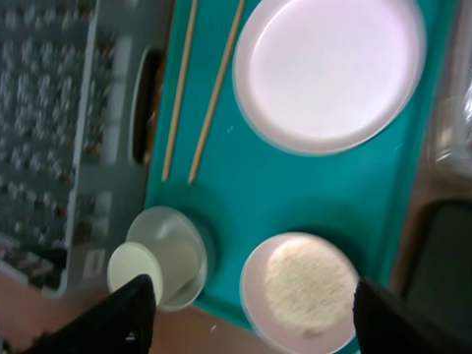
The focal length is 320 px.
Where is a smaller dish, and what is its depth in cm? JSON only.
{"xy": [278, 319], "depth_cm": 34.3}
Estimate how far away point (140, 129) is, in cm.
42.3
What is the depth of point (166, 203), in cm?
42.8
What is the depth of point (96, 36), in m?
0.344
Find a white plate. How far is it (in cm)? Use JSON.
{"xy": [328, 57], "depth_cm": 32.7}
